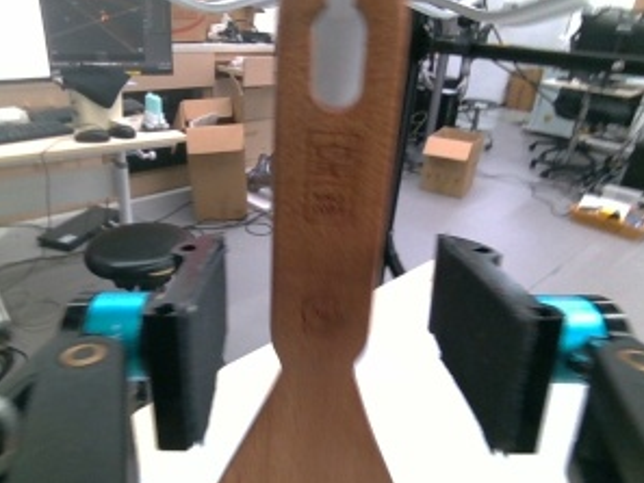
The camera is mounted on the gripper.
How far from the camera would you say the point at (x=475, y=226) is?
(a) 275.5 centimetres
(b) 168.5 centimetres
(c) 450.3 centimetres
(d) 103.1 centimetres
(a) 275.5 centimetres
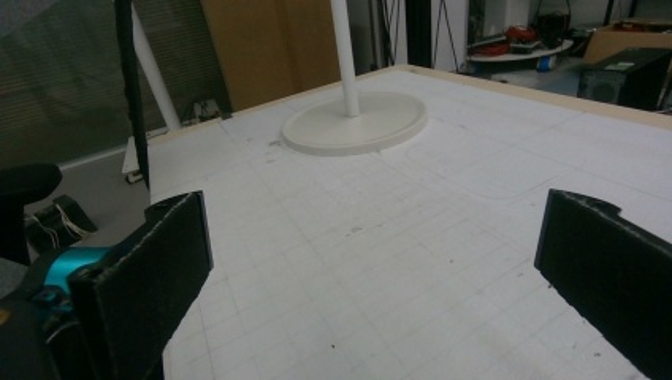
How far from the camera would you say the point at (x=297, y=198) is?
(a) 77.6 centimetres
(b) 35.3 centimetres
(b) 35.3 centimetres
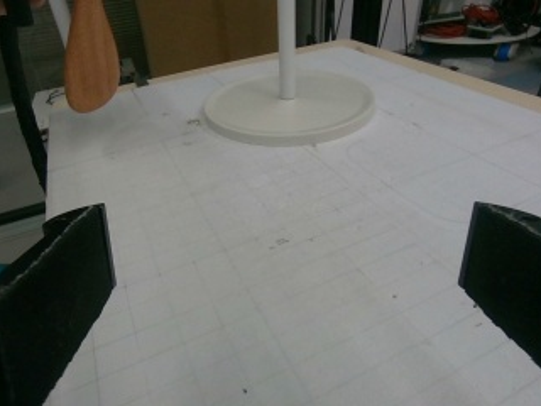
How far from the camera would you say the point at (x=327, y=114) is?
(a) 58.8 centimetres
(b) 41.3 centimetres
(b) 41.3 centimetres
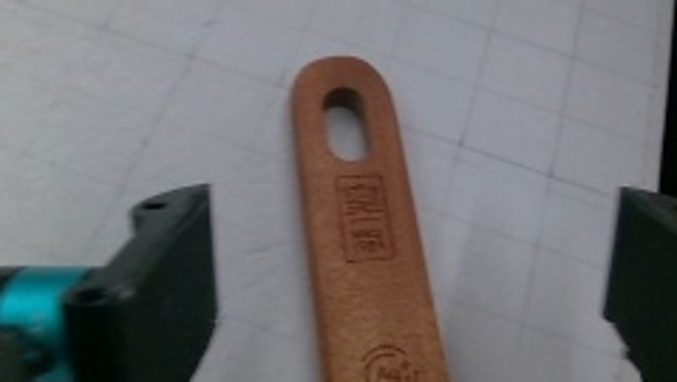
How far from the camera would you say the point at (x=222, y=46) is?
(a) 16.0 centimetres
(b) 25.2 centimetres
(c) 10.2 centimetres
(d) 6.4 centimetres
(a) 16.0 centimetres
